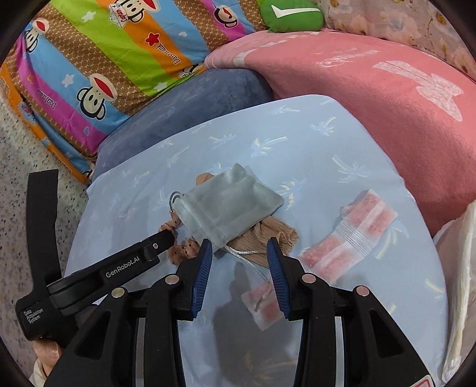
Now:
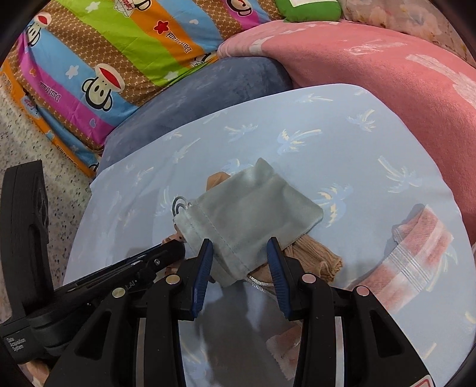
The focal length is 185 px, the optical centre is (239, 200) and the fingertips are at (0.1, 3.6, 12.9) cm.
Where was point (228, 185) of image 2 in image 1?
[212, 182]
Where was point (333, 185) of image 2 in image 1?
[291, 179]
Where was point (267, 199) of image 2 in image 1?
[242, 191]
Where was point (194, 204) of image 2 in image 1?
[187, 194]
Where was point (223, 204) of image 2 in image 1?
[209, 194]
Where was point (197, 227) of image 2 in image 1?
[189, 209]
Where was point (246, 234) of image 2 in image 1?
[226, 214]
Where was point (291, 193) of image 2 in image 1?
[259, 187]
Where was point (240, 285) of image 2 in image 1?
[221, 252]
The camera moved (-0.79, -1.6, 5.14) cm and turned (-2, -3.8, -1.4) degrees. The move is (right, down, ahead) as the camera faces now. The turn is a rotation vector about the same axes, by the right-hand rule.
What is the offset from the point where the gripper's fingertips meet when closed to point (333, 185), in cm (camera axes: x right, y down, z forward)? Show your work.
In image 1: (291, 179)
Lens distortion: too large to triangulate
Estimated depth ~ 14.5 cm
Right of the camera ~ 8.1 cm
Down from the camera ~ -1.3 cm
Offset = (right, down, depth) - fingertips = (8.1, -1.3, 14.5) - (0.1, 3.6, 12.9) = (8.0, -4.9, 1.6) cm
Between the fingers? no
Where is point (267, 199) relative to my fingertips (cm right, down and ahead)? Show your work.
In image 1: (242, 191)
Lens distortion: too large to triangulate
Estimated depth ~ 14.4 cm
Right of the camera = (x - centre x) * depth / focal length = (267 - 239) * 14.4 / 185 = 2.2 cm
Down from the camera = (y - centre y) * depth / focal length = (199 - 200) * 14.4 / 185 = -0.1 cm
Offset = (right, down, depth) - fingertips = (2.2, -0.1, 14.4) - (0.1, 3.6, 12.9) = (2.1, -3.7, 1.5) cm
Between the fingers? no
